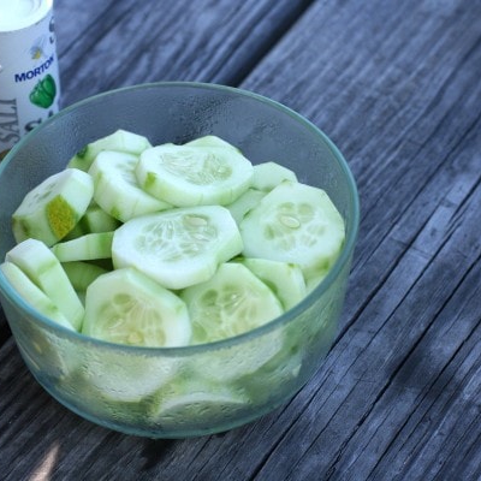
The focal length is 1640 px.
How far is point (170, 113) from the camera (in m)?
0.753
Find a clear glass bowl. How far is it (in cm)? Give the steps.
Pixel: (174, 370)
Opposite edges: (174, 82), (174, 435)
Apparent size = 435 − 82 = 353 px
Physical size ≈ 14.4 cm
Distance from the camera = focal length × physical size ÷ apparent size = 1640 × 14.4 ÷ 353 = 66.9 cm
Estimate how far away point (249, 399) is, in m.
0.661
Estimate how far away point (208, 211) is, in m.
0.673
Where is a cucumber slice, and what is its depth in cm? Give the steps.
Pixel: (177, 244)
Opposite edges: (112, 253), (239, 236)
Apparent size = √((239 − 112)² + (253 − 236)²) = 128 px
Physical size ≈ 5.2 cm
Distance from the camera = focal length × physical size ÷ apparent size = 1640 × 5.2 ÷ 128 = 66.6 cm
